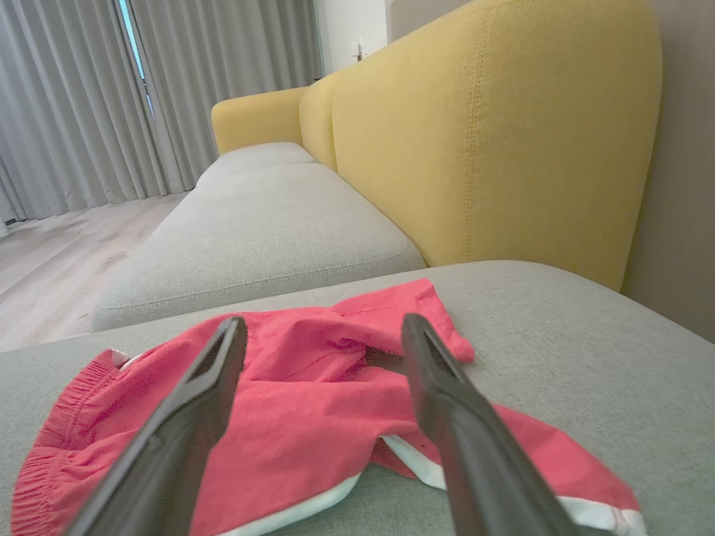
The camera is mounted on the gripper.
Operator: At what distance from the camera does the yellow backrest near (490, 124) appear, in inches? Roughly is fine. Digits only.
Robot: 21
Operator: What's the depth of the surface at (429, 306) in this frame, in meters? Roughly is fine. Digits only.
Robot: 0.33
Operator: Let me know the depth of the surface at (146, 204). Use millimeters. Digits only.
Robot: 3038
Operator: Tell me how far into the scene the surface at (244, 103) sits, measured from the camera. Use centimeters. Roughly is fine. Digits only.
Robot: 258
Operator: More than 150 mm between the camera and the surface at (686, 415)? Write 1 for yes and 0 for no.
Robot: 1
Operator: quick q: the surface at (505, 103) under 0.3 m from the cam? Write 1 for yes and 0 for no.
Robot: 0
